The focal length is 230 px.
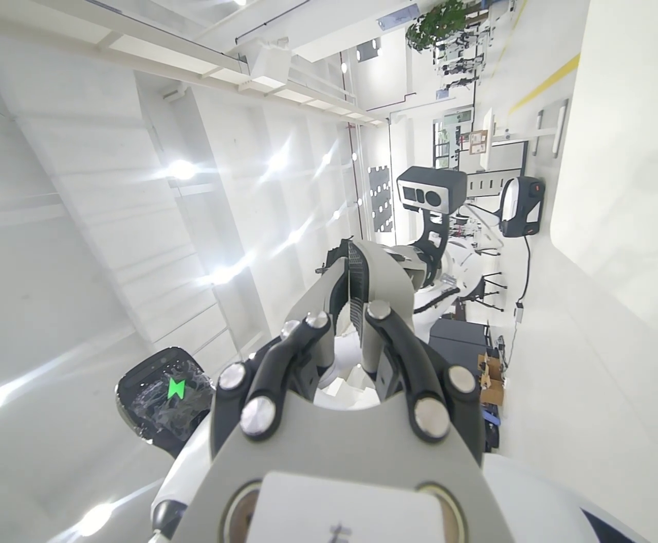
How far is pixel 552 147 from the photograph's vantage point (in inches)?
87.75

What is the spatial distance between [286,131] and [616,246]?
6.511 meters

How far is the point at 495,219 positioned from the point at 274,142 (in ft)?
16.287

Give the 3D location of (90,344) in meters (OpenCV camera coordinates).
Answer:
(-3.557, 1.252, 3.151)

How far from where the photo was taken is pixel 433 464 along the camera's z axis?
2.13 inches

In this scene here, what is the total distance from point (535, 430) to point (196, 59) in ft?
22.858

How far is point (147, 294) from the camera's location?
12.089ft

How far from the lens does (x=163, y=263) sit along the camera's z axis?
12.610 ft

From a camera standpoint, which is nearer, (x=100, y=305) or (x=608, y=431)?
(x=608, y=431)

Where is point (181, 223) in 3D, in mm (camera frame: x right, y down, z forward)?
(-2965, -539, 4038)

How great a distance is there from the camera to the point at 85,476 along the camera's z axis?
3.049 metres

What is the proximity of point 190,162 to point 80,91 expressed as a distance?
62.09 inches

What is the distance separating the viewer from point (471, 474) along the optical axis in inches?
2.06

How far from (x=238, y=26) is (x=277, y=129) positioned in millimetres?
1798

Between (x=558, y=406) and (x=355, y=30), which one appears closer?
(x=558, y=406)

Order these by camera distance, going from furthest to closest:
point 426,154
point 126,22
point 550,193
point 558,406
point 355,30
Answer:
point 426,154, point 355,30, point 126,22, point 550,193, point 558,406

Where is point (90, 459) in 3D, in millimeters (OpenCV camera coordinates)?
(-3552, 2822, 3097)

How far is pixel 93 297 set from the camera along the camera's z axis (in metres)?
3.180

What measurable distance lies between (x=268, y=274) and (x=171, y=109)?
11.730 ft

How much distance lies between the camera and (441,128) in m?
6.877

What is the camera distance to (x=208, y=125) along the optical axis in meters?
4.306

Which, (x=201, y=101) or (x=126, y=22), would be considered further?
(x=201, y=101)

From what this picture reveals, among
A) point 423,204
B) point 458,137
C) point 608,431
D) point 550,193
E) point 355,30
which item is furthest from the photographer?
point 458,137
